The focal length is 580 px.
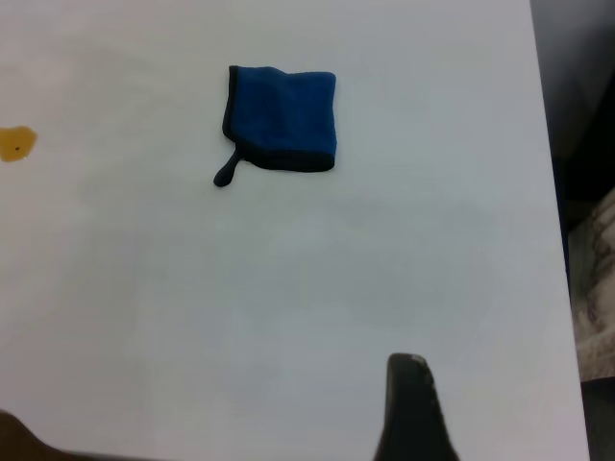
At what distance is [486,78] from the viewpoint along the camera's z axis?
620 millimetres

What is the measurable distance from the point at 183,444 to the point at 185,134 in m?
0.29

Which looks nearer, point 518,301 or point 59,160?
point 518,301

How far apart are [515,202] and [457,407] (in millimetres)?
203

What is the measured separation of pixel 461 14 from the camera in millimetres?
664

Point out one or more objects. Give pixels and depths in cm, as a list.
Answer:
- blue rag (283,118): 57.9 cm
- amber tea stain (16,143): 58.1 cm

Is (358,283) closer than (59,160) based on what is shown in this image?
Yes

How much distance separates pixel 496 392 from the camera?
46.6 cm

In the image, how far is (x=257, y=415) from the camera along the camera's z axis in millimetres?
458

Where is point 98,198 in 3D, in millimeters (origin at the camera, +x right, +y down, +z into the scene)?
(-191, -35, 551)

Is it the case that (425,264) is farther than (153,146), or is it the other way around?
(153,146)

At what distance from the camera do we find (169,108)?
60.2 centimetres

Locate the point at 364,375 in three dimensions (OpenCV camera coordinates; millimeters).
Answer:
(50, 113, 472)

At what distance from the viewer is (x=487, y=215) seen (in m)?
0.54

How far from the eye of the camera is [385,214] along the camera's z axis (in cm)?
54.2

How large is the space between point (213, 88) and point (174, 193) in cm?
13.2

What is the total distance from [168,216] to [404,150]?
0.24 meters

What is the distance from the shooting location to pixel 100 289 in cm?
50.8
